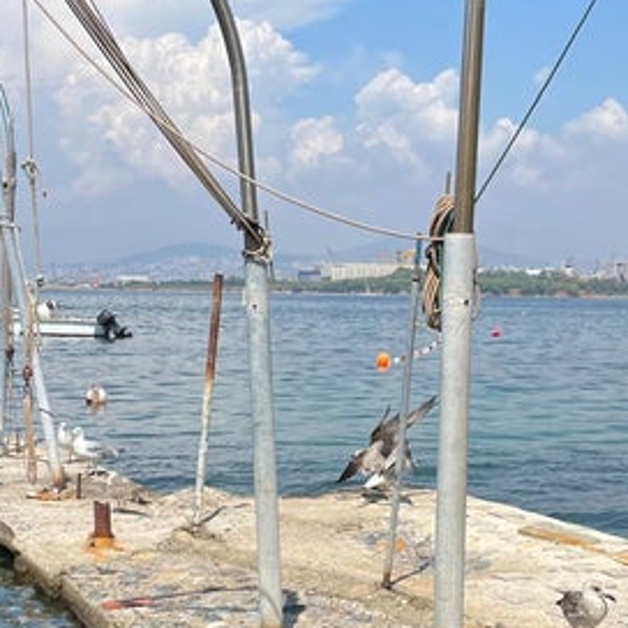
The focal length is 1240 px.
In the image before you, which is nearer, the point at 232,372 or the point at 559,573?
the point at 559,573

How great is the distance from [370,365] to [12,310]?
113 feet

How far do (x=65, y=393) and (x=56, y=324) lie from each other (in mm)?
30681

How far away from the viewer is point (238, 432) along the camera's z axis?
26.6 meters

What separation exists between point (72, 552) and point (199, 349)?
4873cm

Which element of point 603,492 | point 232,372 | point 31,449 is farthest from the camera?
point 232,372

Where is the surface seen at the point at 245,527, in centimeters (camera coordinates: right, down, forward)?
(-75, 237, 1362)

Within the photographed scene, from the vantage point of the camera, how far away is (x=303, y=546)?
12851 mm

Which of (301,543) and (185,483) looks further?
(185,483)

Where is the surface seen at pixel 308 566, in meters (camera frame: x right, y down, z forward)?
(-0.06, 2.41, 11.67)

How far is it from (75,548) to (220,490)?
550 centimetres

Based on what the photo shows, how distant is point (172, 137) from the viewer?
7.77 m

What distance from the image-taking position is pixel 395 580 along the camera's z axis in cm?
1113

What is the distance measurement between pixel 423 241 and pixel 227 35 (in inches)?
84.7

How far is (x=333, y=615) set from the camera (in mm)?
9207

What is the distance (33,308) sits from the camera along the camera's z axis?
15.5 metres

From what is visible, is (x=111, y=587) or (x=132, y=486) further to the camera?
(x=132, y=486)

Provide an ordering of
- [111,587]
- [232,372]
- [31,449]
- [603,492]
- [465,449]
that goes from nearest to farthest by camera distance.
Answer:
1. [465,449]
2. [111,587]
3. [31,449]
4. [603,492]
5. [232,372]

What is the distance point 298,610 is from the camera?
931 centimetres

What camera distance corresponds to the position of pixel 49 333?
66.6 metres

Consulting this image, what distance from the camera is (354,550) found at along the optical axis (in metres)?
12.6

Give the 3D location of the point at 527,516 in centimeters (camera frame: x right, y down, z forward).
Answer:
(251, 238, 1435)

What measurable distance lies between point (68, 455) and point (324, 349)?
46898 mm
